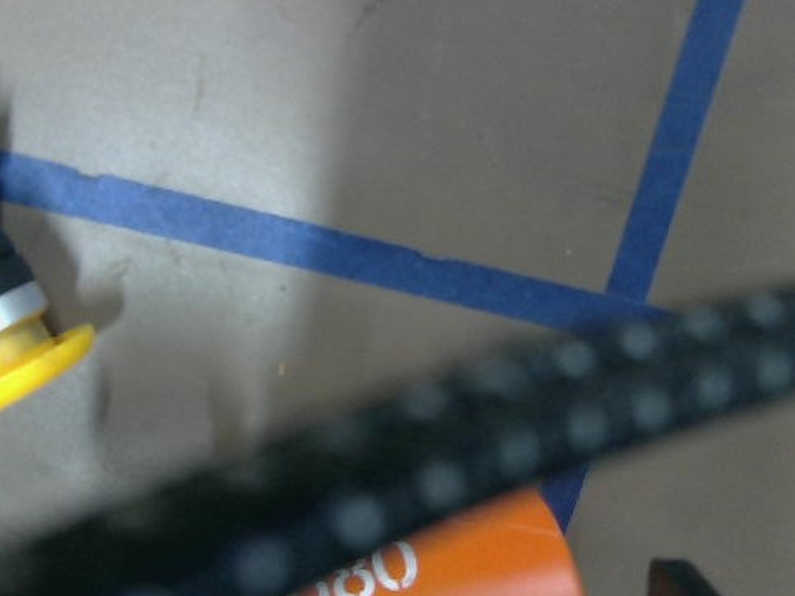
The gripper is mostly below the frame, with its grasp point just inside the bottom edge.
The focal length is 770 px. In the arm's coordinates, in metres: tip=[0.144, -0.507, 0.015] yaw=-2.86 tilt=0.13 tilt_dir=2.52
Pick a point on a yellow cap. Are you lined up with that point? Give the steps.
Yellow cap: at (9, 365)
Going straight down, the gripper lands at: (407, 581)
Gap right in the image ≈ -0.072 m
Gap up in the image ≈ 0.054 m
Image right, in the arm's axes = (cos(yaw), sin(yaw)) = (cos(-2.86), sin(-2.86)) = (-0.961, -0.278)
Image up, in the arm's axes = (-sin(yaw), cos(yaw)) = (0.278, -0.961)
Move = gap right × image right + gap up × image up = -0.072 × (-0.961, -0.278) + 0.054 × (0.278, -0.961) = (0.084, -0.032) m
New position = tip + move = (0.144, -0.507) + (0.084, -0.032) = (0.228, -0.539) m
Distance to move = √(0.084² + (-0.032)²) = 0.090 m
Lined up (within 0.02 m)? 0.090 ≥ 0.02, so no
